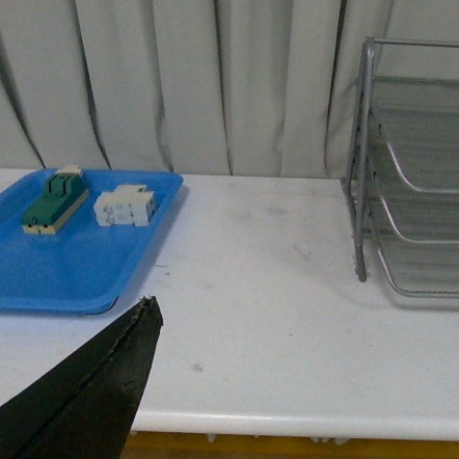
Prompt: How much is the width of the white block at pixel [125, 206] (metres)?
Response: 0.087m

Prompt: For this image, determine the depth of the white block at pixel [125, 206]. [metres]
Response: 0.604m

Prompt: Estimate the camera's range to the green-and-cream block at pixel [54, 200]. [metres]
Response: 0.620m

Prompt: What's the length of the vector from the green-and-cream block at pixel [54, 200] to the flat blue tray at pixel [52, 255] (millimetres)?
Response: 114mm

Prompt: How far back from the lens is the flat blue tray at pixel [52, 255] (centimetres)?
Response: 54.5cm

